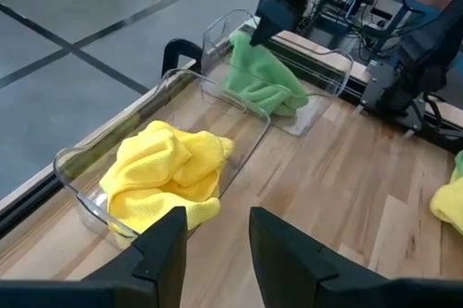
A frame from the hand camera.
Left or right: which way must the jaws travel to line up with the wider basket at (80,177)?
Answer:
Left
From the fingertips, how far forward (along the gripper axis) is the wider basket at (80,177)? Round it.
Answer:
About 12 inches
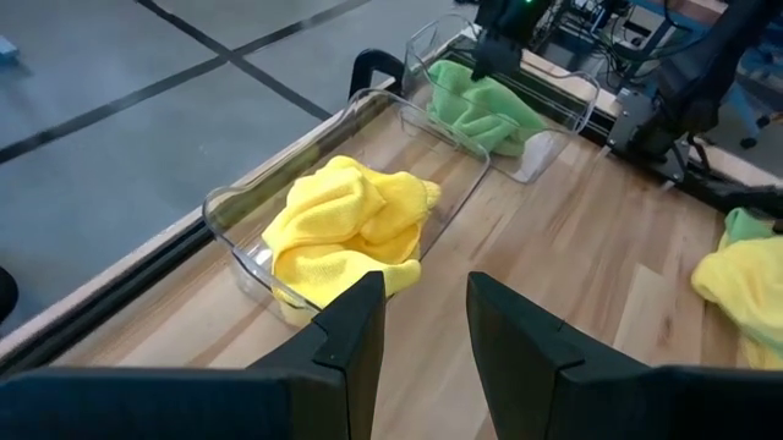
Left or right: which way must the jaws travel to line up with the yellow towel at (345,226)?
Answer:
Left
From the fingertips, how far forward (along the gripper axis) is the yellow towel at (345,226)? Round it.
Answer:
About 9 inches
